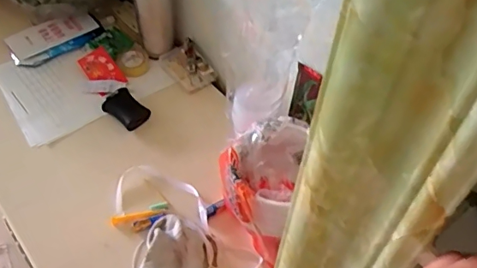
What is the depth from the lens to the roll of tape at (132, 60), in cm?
86.2
